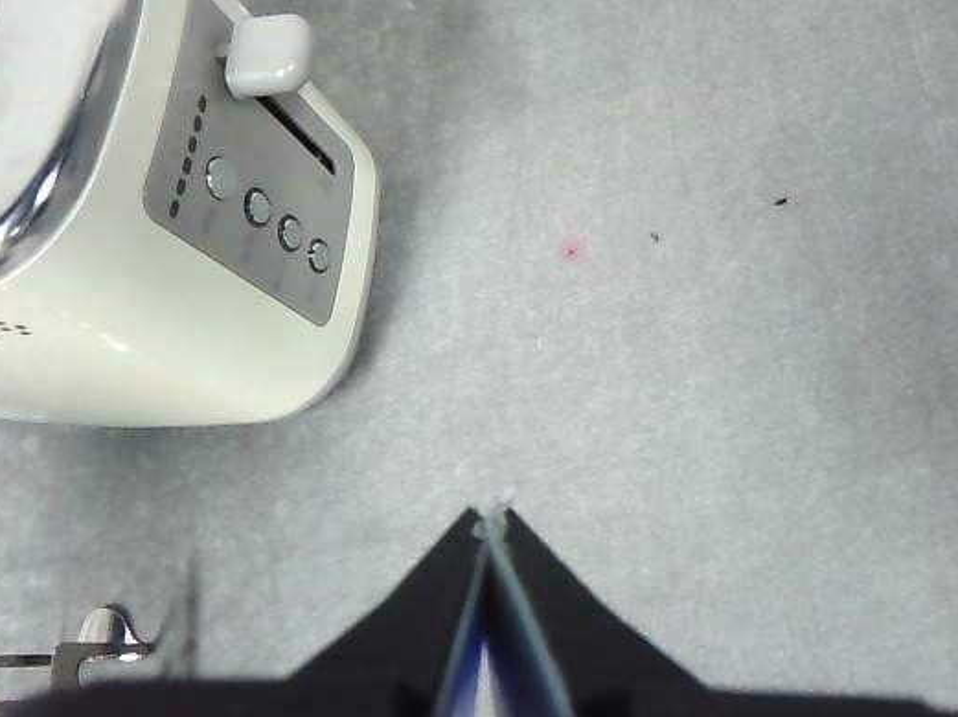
Along the line the hand is pointing, how far ahead of the fingertips does the lever lie (cm)? Digits only.
16.7
Looking at this frame, should the TCP go left to align with the lever?
yes
